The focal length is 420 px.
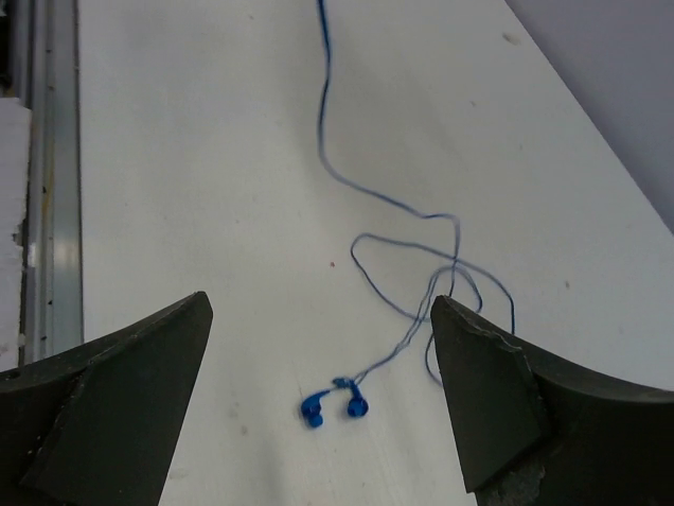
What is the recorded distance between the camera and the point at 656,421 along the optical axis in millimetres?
46

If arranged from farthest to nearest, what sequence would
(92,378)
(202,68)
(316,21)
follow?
(316,21)
(202,68)
(92,378)

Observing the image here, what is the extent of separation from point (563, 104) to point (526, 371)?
70.2 centimetres

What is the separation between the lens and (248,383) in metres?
0.33

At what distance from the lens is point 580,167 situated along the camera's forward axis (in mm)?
581

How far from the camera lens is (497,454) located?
0.09 metres

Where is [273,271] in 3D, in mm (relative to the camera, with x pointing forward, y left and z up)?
(387, 59, -17)

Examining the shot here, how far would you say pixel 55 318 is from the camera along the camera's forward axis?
0.32 meters

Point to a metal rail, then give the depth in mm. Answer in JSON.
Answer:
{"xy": [51, 211], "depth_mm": 364}

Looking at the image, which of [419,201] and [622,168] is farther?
[622,168]

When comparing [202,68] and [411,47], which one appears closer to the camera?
[202,68]

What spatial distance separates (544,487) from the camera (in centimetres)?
7.2

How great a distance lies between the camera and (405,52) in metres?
0.62

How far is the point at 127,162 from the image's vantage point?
40.7 cm

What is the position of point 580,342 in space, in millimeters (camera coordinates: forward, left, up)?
(433, -257, -94)

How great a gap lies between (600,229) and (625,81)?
0.24 meters

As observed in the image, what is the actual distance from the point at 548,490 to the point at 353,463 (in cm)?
28.0

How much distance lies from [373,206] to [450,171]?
0.13 metres
